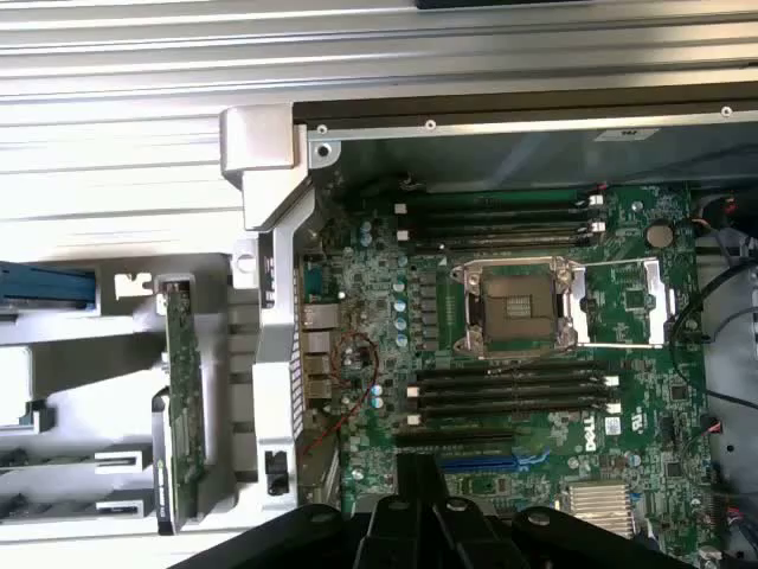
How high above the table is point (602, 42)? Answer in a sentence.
Measured up from the table, point (602, 42) is at 0.0 inches.
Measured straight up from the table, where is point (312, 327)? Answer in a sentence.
Relative to the table, the height of point (312, 327) is 1.5 inches.
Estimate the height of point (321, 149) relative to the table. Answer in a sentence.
Measured up from the table, point (321, 149) is at 6.2 inches.
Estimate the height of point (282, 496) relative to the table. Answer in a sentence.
Measured up from the table, point (282, 496) is at 6.3 inches.
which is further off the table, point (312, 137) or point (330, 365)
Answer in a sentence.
The one that's higher is point (312, 137).
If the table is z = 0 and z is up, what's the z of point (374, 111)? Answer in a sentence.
Measured up from the table, point (374, 111) is at 6.5 inches.
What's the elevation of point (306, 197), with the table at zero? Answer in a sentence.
Measured up from the table, point (306, 197) is at 5.8 inches.
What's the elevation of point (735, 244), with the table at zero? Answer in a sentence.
Point (735, 244) is 0.0 inches above the table.
